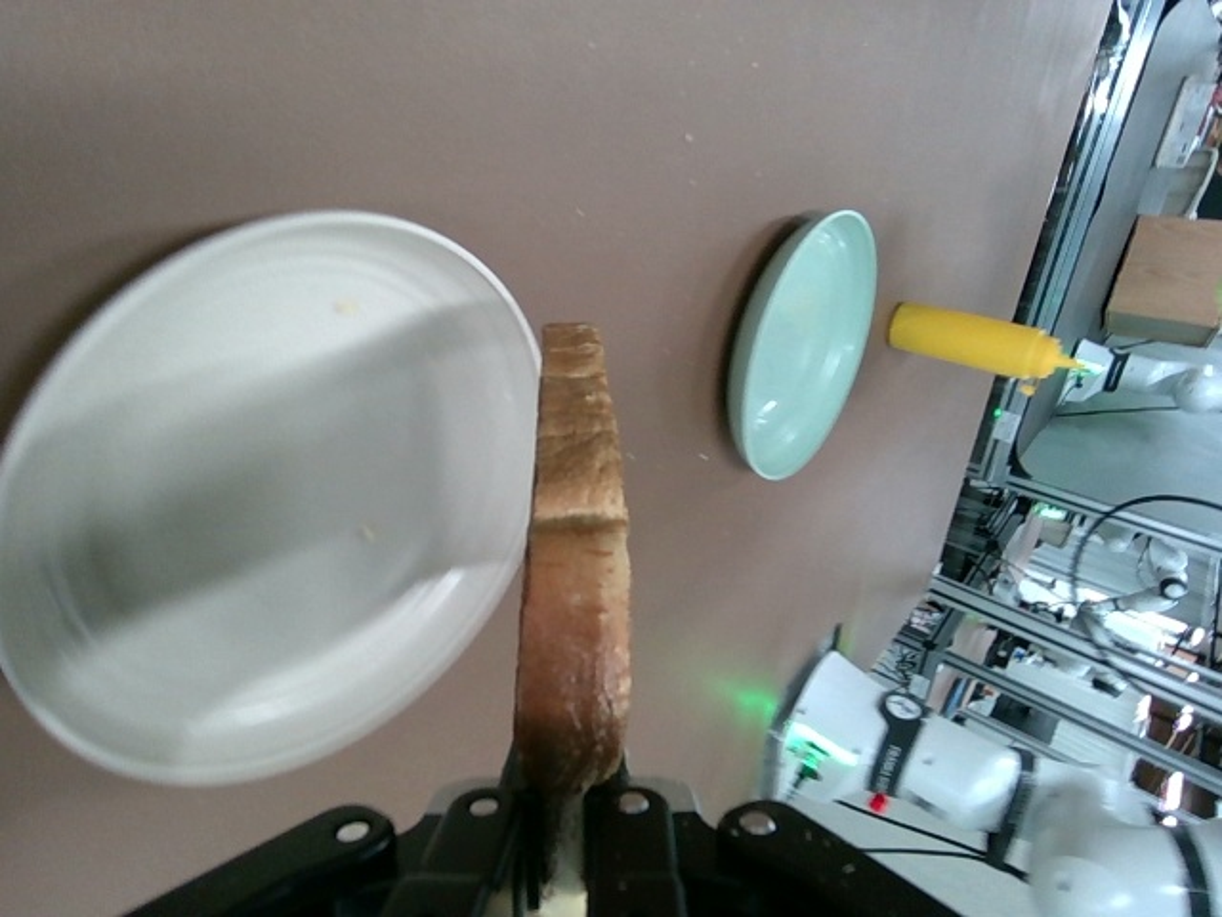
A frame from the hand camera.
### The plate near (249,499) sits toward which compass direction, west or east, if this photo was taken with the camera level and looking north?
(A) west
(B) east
A

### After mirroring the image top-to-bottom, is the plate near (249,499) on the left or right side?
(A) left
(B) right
A

